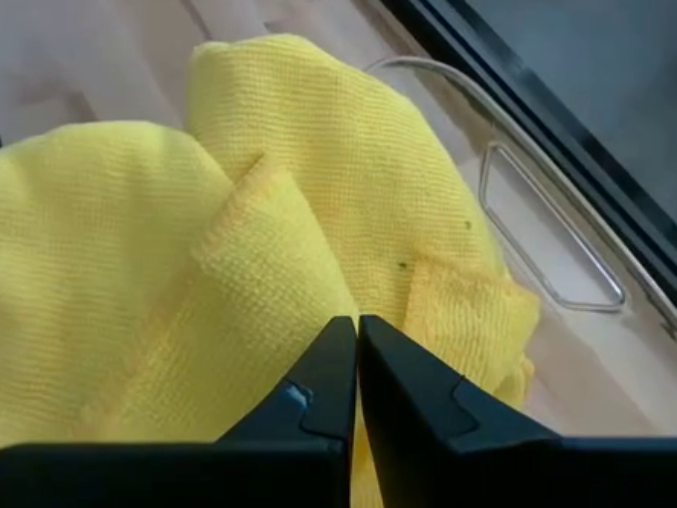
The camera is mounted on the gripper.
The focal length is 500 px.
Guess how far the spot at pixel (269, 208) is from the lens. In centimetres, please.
about 11.9 cm

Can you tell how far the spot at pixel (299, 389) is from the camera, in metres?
about 0.069 m

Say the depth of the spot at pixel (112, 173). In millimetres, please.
about 125 mm

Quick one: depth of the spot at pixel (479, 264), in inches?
about 6.1 in

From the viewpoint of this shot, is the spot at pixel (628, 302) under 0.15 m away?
no

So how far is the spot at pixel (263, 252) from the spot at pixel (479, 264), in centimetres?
about 7.4 cm

